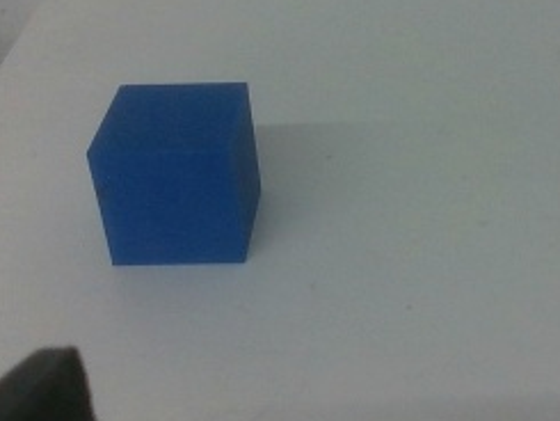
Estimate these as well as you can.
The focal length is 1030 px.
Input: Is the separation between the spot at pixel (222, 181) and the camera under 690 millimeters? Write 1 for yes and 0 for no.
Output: 1
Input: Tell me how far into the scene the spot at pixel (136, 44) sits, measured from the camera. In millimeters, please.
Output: 570 millimeters
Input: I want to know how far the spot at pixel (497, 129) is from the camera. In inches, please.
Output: 18.1 inches
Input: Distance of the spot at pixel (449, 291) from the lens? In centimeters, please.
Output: 37.2 centimeters
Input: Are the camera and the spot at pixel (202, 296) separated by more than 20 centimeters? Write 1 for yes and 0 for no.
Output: 1
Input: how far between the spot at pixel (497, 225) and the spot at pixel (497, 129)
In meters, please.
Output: 0.073 meters
